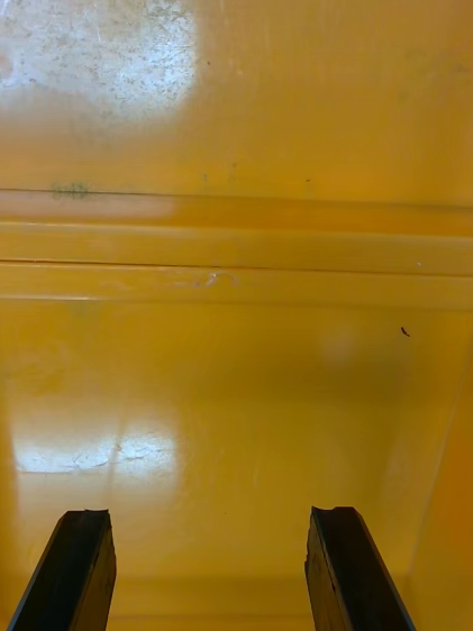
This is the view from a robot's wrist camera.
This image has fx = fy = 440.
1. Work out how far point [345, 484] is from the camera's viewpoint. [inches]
~11.5 in
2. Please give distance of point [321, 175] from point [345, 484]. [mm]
~196 mm
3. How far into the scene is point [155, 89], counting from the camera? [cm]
~20.2 cm
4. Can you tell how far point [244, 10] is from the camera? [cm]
~19.4 cm
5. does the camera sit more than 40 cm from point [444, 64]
No
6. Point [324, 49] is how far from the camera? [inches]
~8.0 in
